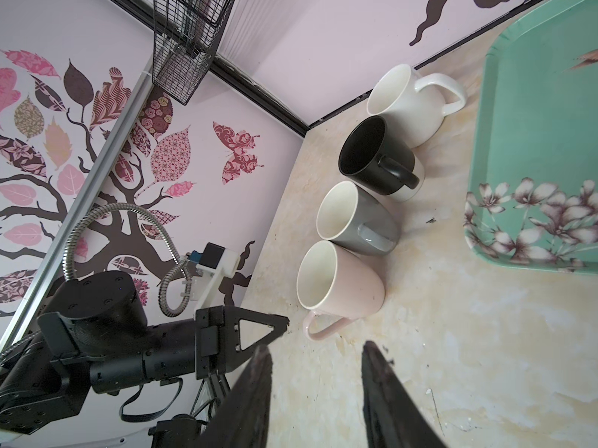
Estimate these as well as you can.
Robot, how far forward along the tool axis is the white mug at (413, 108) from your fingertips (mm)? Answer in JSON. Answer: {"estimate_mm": 311}
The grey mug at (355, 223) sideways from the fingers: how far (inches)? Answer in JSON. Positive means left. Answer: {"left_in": -2.1}
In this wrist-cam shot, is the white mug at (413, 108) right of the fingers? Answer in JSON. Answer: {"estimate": true}
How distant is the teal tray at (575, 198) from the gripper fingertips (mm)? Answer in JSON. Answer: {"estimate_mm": 266}
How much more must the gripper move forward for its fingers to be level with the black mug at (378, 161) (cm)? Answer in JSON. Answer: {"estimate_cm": 24.6}
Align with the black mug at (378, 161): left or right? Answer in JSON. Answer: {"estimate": "right"}
